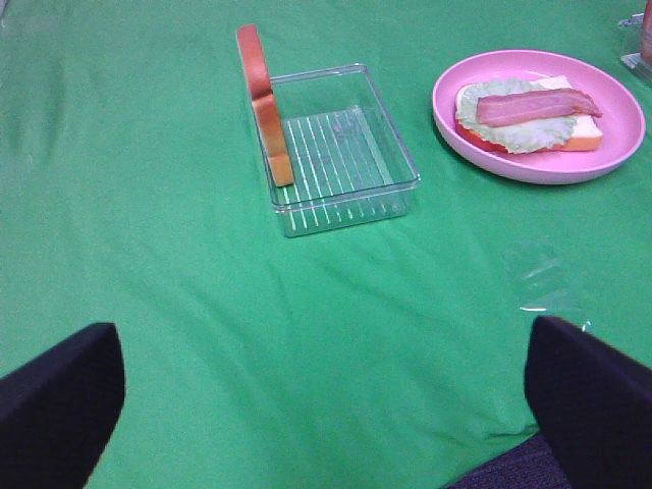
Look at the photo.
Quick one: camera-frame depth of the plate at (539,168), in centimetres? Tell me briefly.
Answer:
Looks like 46.7 centimeters.
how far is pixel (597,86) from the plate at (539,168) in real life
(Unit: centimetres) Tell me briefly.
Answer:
Just about 17.2 centimeters.
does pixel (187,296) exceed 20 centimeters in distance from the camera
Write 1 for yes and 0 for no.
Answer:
1
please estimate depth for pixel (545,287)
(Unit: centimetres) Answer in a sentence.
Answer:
I'd say 41.8 centimeters.
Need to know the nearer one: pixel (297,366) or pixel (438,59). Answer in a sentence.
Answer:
It's pixel (297,366).
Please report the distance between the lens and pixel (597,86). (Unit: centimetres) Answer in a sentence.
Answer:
I'd estimate 56.0 centimeters.
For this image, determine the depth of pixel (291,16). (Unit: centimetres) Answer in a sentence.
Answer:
It's roughly 72.8 centimeters from the lens.
